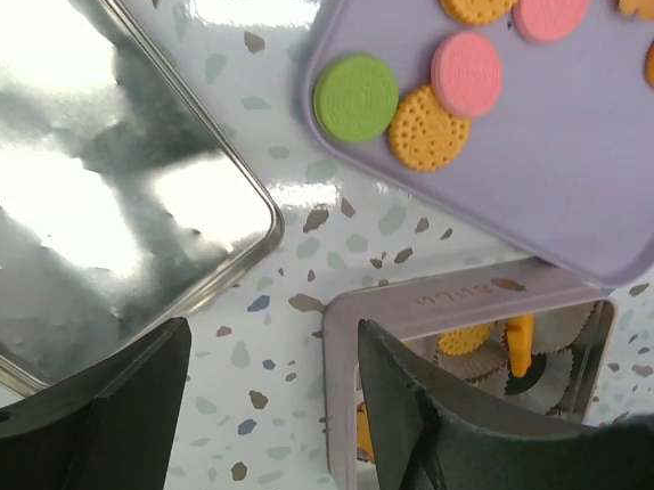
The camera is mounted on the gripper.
For the slowest grab of the pink cookie at (465, 65), should the gripper parked at the right or left edge of the picture be used? left
Laying a cloth over one half of the frame, left or right, which half leaves the pink cookie at (465, 65) uncovered? left
